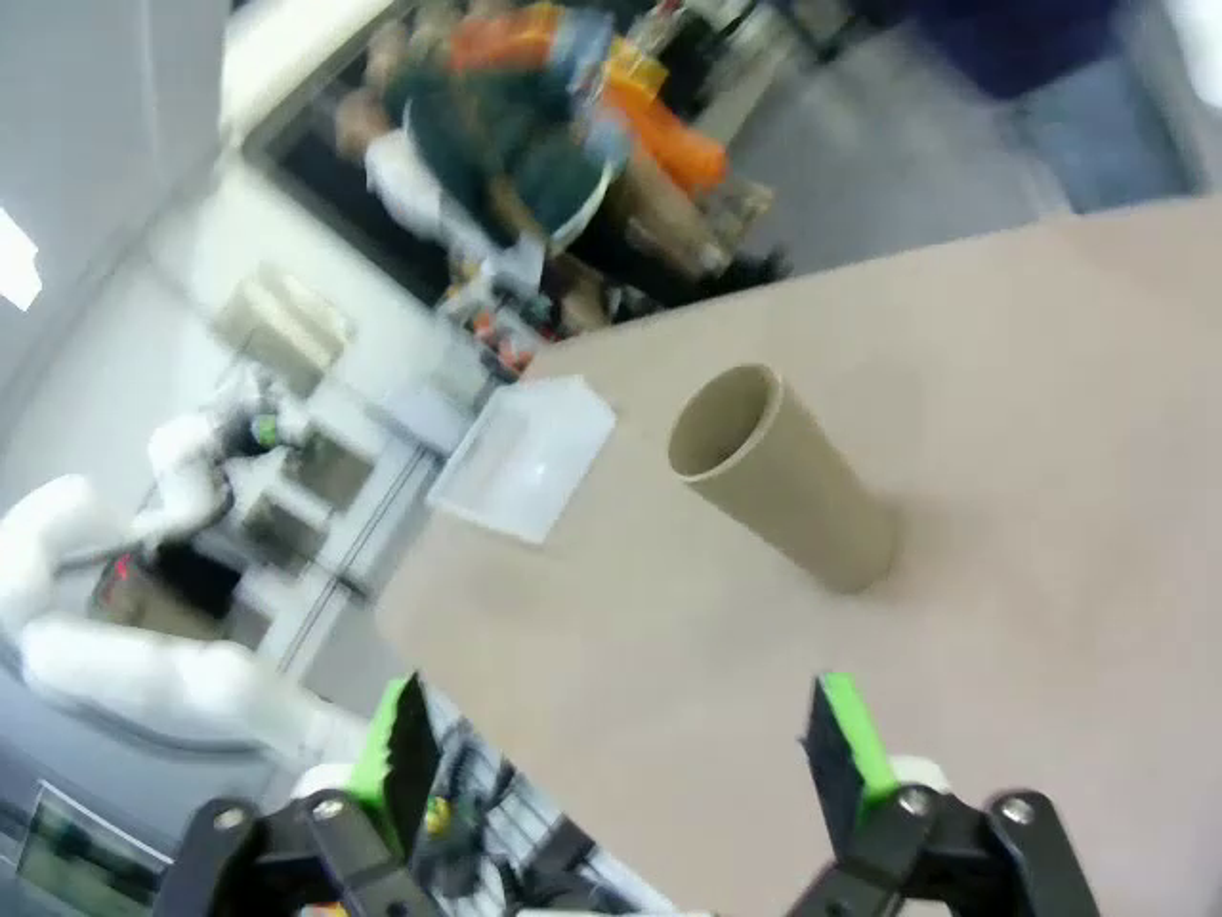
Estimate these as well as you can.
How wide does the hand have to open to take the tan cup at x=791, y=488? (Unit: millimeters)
Probably around 69 mm.
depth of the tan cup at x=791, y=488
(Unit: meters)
That's 0.386 m.
